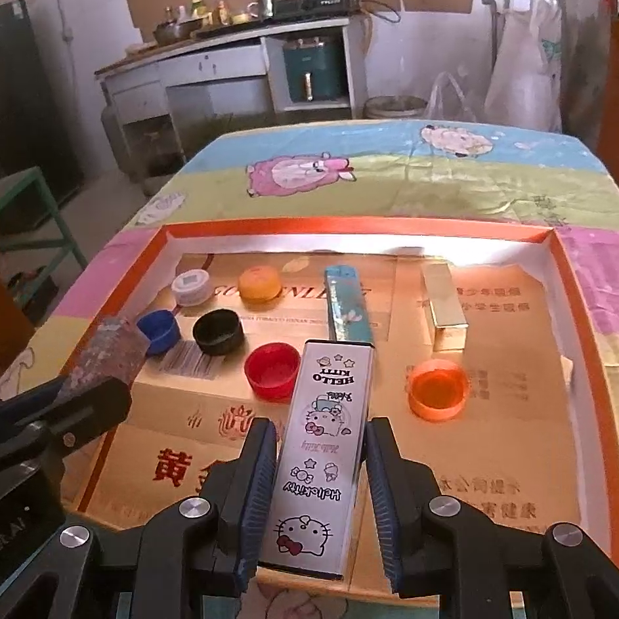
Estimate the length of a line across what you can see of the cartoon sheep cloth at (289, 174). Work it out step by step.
Real size ~ 11.1 cm
Edge pixels: (248, 182), (349, 163)
Size in the image = sqrt((349 - 248)**2 + (182 - 163)**2) = 103 px
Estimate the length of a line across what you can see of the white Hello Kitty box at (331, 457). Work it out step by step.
Real size ~ 2.3 cm
Edge pixels: (281, 448), (359, 463)
Size in the image = sqrt((359 - 281)**2 + (463 - 448)**2) = 79 px
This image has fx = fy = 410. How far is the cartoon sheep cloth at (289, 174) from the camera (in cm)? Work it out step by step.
Distance = focal length * real size / size in the image = 410 * 11.1 / 103 = 44.2 cm
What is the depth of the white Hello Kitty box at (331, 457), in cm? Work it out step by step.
Distance = focal length * real size / size in the image = 410 * 2.3 / 79 = 11.9 cm
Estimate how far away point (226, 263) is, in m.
0.307
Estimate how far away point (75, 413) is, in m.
0.123
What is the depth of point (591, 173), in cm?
36.7
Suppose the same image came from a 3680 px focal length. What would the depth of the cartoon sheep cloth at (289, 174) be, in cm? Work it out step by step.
Distance = focal length * real size / size in the image = 3680 * 11.1 / 103 = 396.6 cm
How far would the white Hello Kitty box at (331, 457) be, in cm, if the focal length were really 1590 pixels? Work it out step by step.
Distance = focal length * real size / size in the image = 1590 * 2.3 / 79 = 46.3 cm
